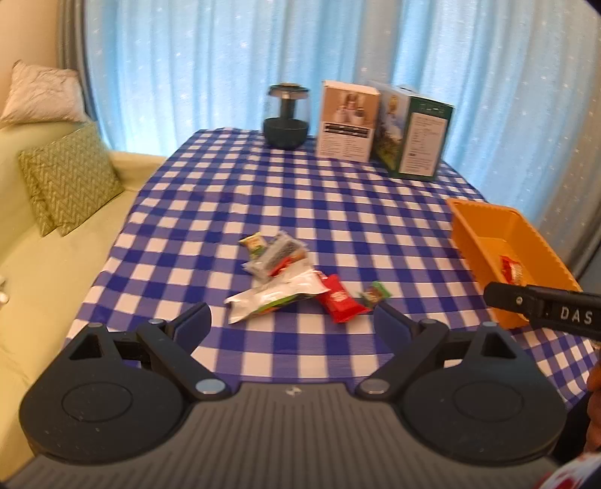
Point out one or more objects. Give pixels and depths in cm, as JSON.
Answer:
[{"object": "green box", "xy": [416, 140], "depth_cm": 57.1}, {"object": "white-and-green packet", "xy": [273, 297], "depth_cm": 30.3}, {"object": "small green packet", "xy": [375, 293], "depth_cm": 33.6}, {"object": "bench", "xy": [337, 195], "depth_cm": 53.2}, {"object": "blue curtain", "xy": [225, 56], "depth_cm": 85.2}, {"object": "red packet", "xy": [339, 302], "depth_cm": 30.6}]

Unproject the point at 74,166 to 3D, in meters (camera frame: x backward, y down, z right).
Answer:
(-0.858, -0.288, -0.885)

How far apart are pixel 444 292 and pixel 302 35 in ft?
2.82

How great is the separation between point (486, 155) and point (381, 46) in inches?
21.79

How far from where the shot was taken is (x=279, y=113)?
683 millimetres

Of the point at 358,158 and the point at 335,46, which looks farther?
the point at 335,46

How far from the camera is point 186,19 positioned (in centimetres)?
75.7

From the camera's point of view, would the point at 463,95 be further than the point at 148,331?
Yes

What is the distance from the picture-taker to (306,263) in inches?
13.08

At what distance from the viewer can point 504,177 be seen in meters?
0.83

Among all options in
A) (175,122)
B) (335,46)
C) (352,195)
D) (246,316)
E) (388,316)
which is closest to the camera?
(388,316)

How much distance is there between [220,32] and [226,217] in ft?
2.62

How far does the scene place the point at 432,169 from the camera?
2.033 feet

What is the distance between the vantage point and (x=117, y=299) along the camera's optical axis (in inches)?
11.70

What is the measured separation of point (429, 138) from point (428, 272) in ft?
1.15

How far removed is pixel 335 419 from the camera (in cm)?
4.9

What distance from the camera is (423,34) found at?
2.179 ft

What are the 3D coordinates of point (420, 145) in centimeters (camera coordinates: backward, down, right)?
(-57.9, -21.3, 29.6)
